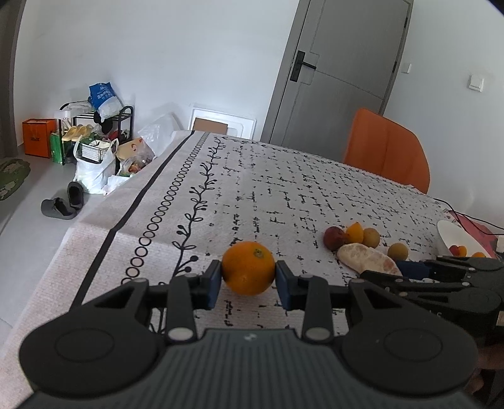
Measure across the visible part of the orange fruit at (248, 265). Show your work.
Real size ≈ 3.4 cm
Opposite edges: (248, 241), (248, 295)
Size in pixels = 295 - 241 = 54 px
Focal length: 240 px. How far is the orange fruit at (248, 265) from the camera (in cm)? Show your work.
Distance from the camera = focal length · real size / size in pixels = 240 · 3.4 / 54 = 15.1 cm
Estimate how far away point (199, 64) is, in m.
1.38
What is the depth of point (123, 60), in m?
1.29
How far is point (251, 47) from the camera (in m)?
1.32
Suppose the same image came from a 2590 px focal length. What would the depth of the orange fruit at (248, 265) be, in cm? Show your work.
Distance from the camera = focal length · real size / size in pixels = 2590 · 3.4 / 54 = 163.1 cm
